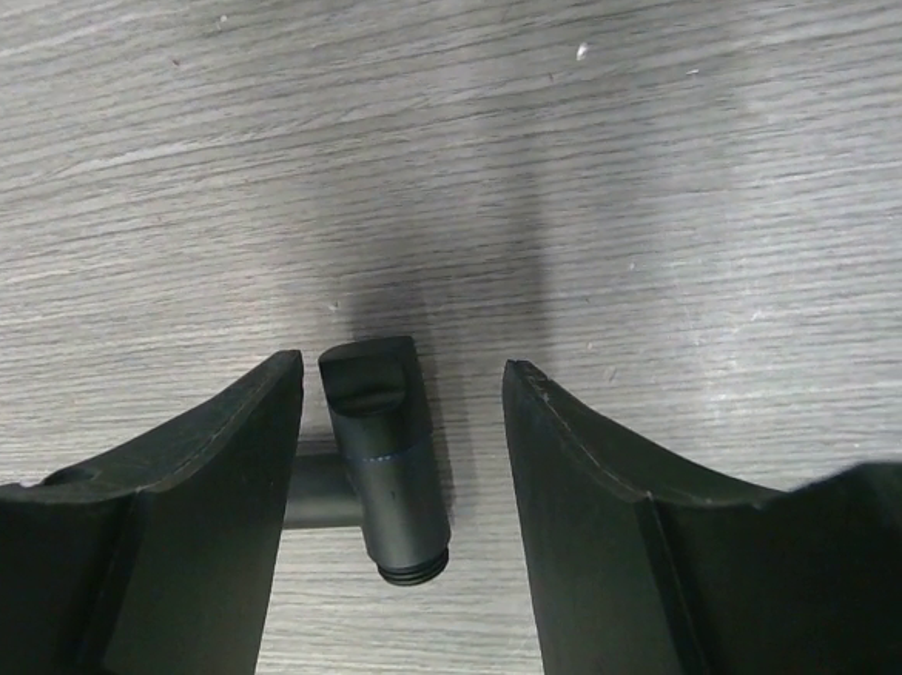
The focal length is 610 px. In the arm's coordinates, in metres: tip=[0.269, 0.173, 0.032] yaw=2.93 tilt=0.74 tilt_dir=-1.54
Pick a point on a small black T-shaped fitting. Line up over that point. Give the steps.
Small black T-shaped fitting: pixel (386, 467)
Where the gripper would land: (399, 377)
Offset right in the image ≈ -0.002 m
Offset up in the image ≈ -0.021 m
Image right, in the arm's axes = (cos(yaw), sin(yaw)) = (cos(2.93), sin(2.93)) = (-0.978, 0.210)
Image up, in the arm's axes = (-sin(yaw), cos(yaw)) = (-0.210, -0.978)
Move = offset right × image right + offset up × image up = -0.002 × (-0.978, 0.210) + (-0.021) × (-0.210, -0.978) = (0.006, 0.020) m
New position = tip + move = (0.269, 0.173) + (0.006, 0.020) = (0.275, 0.193) m
Distance to move = √(0.006² + 0.020²) = 0.021 m
Lined up to begin with (within 0.02 m)? 0.021 ≥ 0.02, so no
